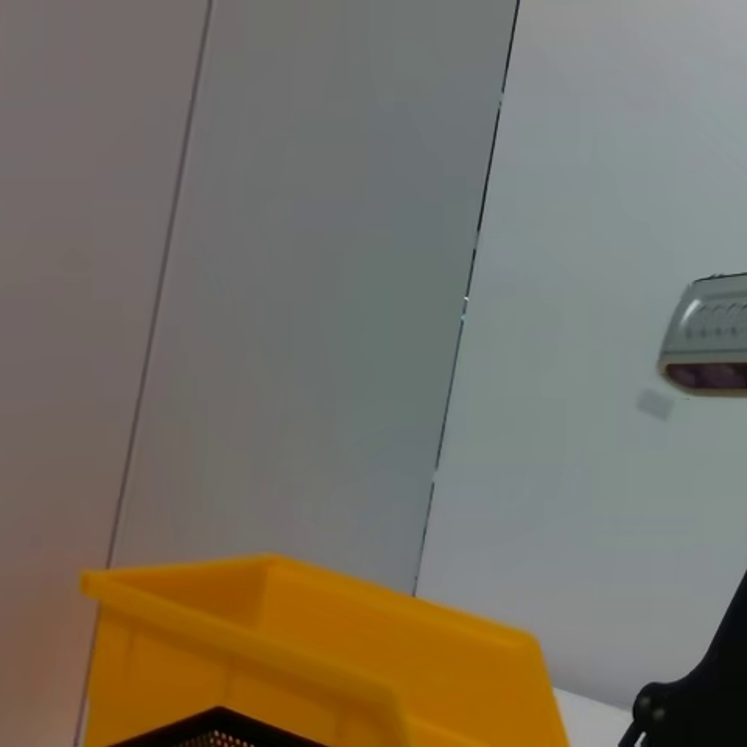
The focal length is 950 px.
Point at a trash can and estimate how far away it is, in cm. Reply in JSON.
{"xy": [305, 654], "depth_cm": 40.0}
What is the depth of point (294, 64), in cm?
62.7
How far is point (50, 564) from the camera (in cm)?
50.5
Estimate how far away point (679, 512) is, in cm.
83.5
